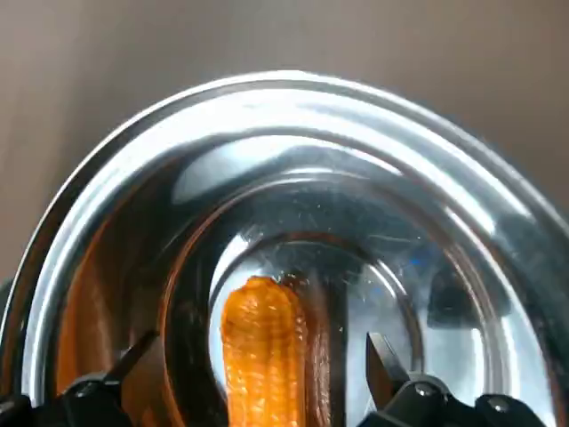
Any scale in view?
no
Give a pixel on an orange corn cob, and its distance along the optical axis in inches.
(264, 342), 7 in
